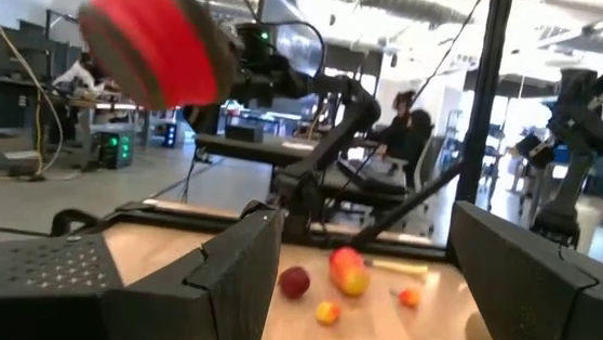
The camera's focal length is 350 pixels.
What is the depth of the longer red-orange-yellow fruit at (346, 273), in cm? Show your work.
Real size ≈ 6.5 cm
Edge pixels: (335, 285), (363, 257)
Size in the image = √((363 - 335)² + (285 - 257)²) = 40 px
Distance = focal length · real size / size in the image = 350 · 6.5 / 40 = 56.9 cm
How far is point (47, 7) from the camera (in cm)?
483.2
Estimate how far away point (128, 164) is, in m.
4.877
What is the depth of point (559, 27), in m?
4.516
